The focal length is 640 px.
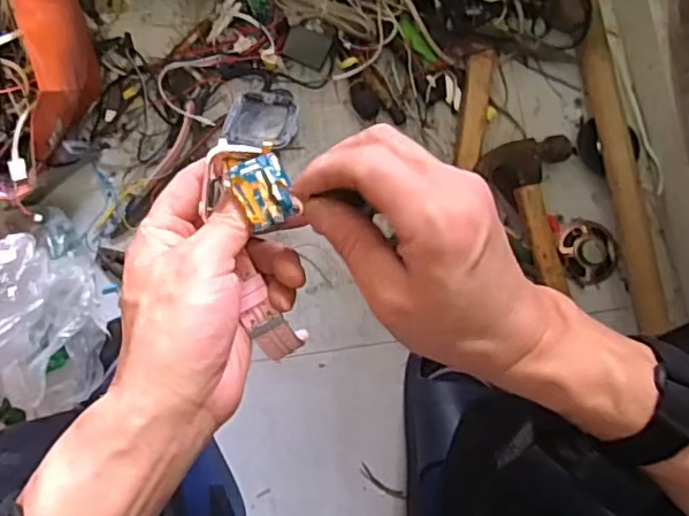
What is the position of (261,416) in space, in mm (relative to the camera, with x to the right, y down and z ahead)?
(-98, 178, 754)

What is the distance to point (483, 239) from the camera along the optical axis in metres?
0.287

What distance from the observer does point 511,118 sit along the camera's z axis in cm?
78.5

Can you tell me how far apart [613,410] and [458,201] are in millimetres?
116

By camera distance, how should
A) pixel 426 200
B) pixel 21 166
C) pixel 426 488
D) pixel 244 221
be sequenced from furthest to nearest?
1. pixel 426 488
2. pixel 21 166
3. pixel 244 221
4. pixel 426 200

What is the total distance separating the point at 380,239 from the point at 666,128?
1.949 feet

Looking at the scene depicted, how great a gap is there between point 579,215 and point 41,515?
69.5cm

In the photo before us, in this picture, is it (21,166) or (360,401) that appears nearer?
(21,166)

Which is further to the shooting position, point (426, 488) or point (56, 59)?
point (426, 488)

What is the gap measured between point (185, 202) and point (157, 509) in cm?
14.8

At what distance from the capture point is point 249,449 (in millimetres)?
752

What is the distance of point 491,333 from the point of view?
0.303m

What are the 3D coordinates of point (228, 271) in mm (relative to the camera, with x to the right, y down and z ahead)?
(-57, 6, 308)

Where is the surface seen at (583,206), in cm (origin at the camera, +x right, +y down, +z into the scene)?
(28.3, -6.7, 80.7)

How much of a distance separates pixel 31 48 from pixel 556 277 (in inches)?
23.18

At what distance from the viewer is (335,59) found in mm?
756

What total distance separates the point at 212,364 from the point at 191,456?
0.151ft

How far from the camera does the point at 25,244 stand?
0.545 meters

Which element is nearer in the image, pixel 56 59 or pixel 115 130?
pixel 56 59

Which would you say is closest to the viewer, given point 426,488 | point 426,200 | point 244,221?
point 426,200

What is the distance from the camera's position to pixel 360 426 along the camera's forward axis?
76.9cm

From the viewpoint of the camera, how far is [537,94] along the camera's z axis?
2.607ft

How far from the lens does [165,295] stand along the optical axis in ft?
0.954
